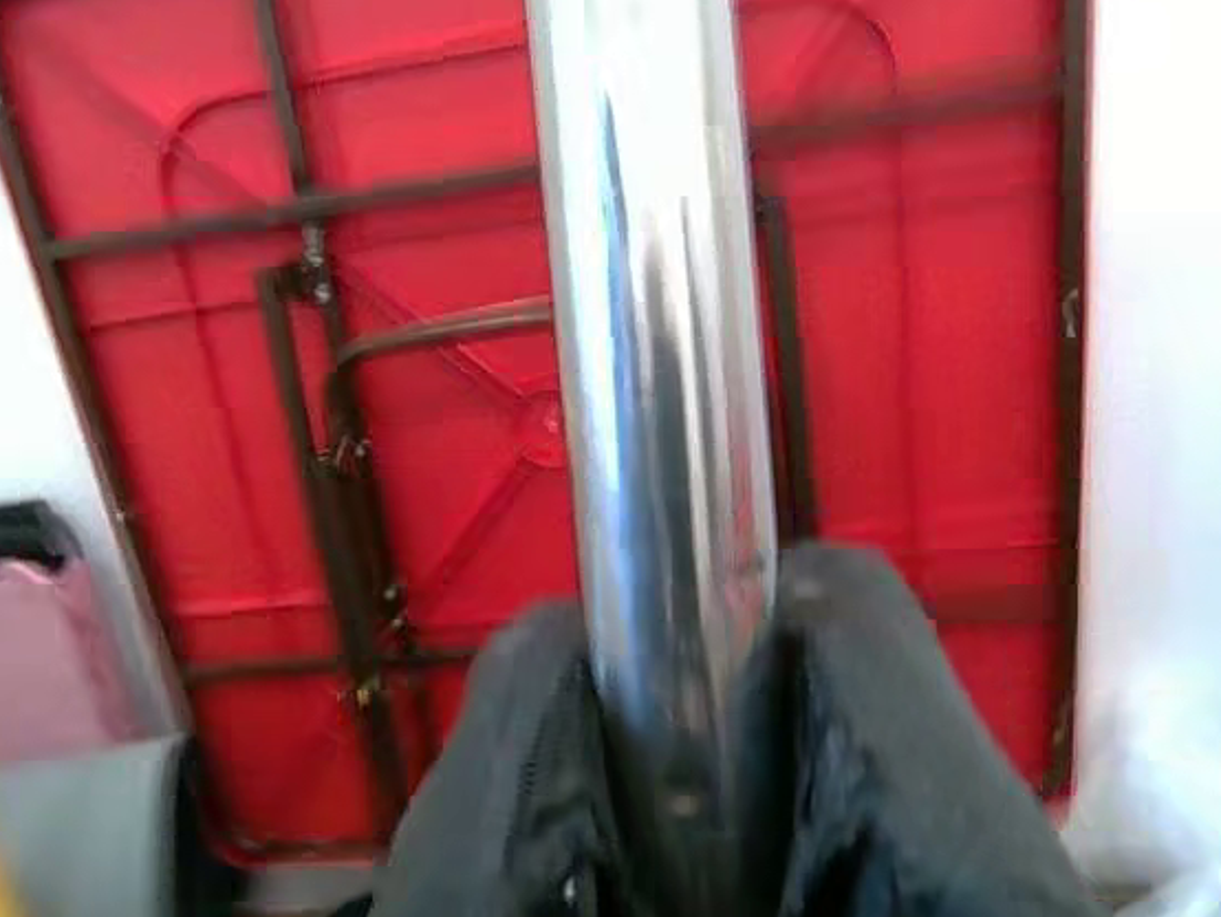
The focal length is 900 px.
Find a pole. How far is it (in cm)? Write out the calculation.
Location: (644, 177)
Edge pixels: (573, 490), (770, 471)
Apparent size = √((770 − 573)² + (490 − 471)²) = 198 px
True size ≈ 1.6 cm
Depth = focal length × true size / apparent size = 900 × 1.6 / 198 = 7.3 cm
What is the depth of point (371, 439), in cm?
80.4
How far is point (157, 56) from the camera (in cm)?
76.1
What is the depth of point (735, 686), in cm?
7.0
